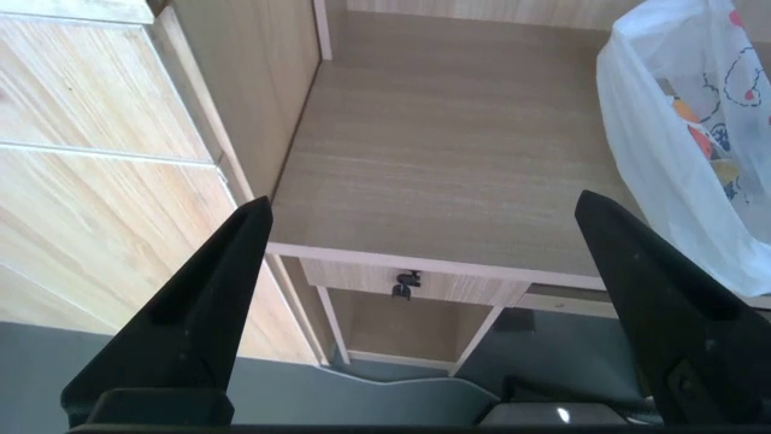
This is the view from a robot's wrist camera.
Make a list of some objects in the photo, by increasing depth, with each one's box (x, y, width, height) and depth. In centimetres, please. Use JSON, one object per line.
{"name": "light wood cabinet", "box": [0, 0, 326, 364], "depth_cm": 32.0}
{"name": "light wood cabinet", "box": [269, 0, 372, 375], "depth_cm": 49.9}
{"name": "white plastic bag", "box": [596, 0, 175, 295], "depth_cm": 52.3}

